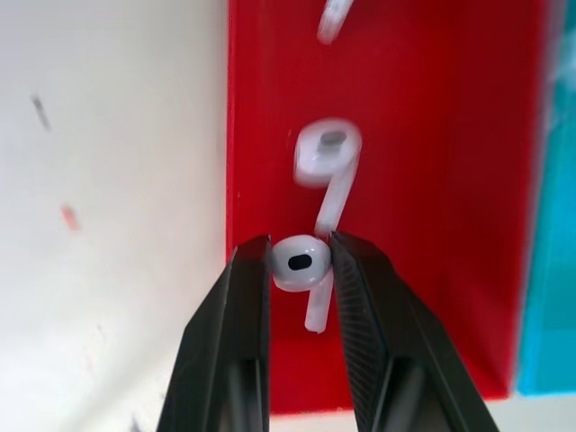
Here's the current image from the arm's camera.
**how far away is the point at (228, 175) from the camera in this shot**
11.1 centimeters

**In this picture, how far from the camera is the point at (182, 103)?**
12.0 centimeters

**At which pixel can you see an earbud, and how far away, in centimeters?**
(297, 262), 9.5 centimeters

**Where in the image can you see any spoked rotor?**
not visible

